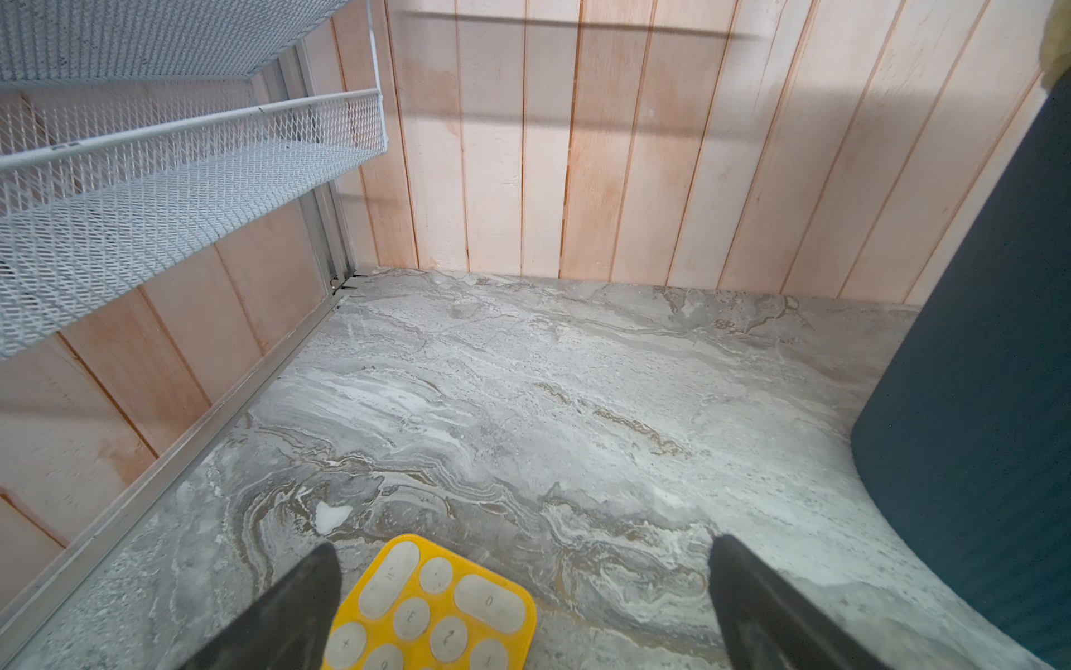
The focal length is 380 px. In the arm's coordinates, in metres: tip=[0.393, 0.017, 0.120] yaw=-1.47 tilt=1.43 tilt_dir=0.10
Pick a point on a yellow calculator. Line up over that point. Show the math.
Yellow calculator: at (433, 609)
Spot straight below the gripper: below the picture
Offset right in the picture: about -0.040 m
Offset up in the picture: about 0.030 m
Picture right, in the arm's axes = (cos(yaw), sin(yaw)) = (cos(-1.47), sin(-1.47)) = (0.101, -0.995)
Picture up, in the arm's axes = (-sin(yaw), cos(yaw)) = (0.995, 0.101)
Move = offset right * picture right + offset up * picture up = -0.040 * (0.101, -0.995) + 0.030 * (0.995, 0.101) = (0.026, 0.043) m
Goal = tip + move = (0.393, 0.017) + (0.026, 0.043) = (0.419, 0.060) m
Distance to move = sqrt(0.026^2 + 0.043^2) = 0.050 m
Lined up before moving (within 0.02 m)? 0.050 >= 0.02, so no
